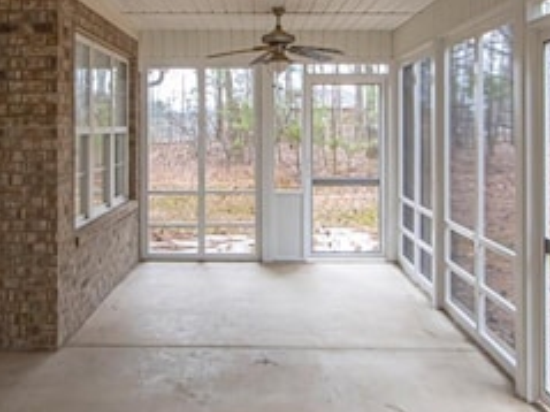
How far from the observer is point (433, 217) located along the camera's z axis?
17.1 feet

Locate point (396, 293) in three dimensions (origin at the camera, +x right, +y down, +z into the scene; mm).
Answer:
(1102, 752, 5706)

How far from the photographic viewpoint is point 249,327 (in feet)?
15.4

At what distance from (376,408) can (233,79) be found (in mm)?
4160

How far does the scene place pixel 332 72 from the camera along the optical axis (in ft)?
21.8

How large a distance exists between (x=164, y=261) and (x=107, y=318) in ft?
6.46

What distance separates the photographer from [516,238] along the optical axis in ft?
11.7

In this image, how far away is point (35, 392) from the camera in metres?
3.54

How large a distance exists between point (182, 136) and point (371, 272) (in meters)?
2.52

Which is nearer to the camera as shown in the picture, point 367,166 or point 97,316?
point 97,316

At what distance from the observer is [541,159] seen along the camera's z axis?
3.30 m

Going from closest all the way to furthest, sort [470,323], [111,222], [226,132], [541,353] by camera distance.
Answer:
1. [541,353]
2. [470,323]
3. [111,222]
4. [226,132]

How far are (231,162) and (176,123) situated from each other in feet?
2.51

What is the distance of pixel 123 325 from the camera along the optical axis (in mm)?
4698

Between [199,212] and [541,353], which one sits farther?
[199,212]

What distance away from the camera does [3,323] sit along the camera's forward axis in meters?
4.10

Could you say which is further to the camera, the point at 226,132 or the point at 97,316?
the point at 226,132

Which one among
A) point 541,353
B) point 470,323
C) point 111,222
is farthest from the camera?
point 111,222

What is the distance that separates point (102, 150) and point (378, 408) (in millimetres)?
3423

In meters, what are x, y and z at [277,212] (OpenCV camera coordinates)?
(0.01, 0.03, 6.85)

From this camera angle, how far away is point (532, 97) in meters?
3.27

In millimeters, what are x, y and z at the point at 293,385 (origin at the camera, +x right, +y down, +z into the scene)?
(98, 1021, 3717)

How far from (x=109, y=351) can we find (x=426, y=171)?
10.6ft
